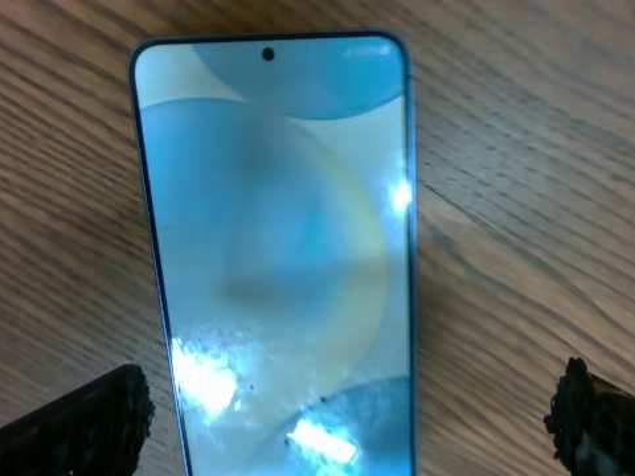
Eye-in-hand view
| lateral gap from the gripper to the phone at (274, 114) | left 0.022 meters |
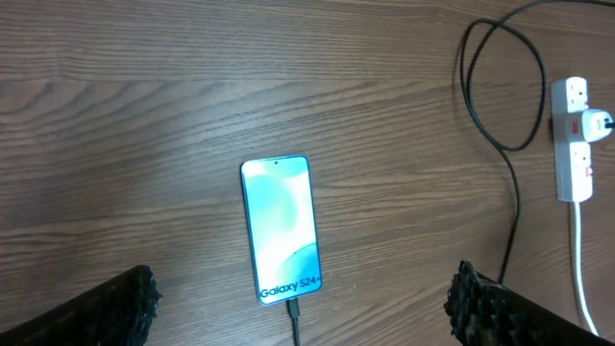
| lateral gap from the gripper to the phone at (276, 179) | left 0.034 meters |
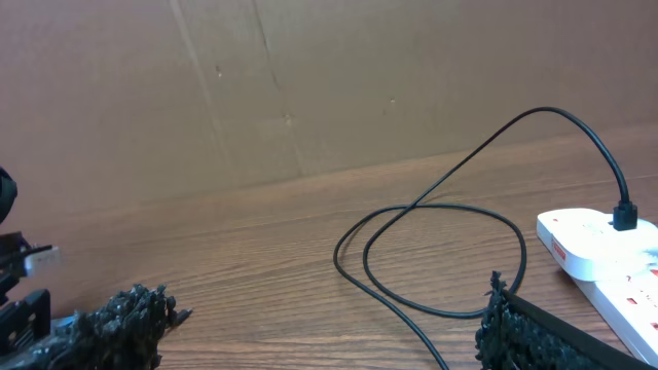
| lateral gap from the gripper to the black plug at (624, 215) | right 0.229 meters |
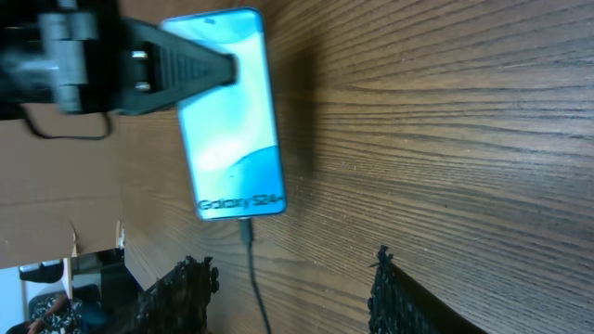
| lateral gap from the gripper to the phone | left 0.052 meters |
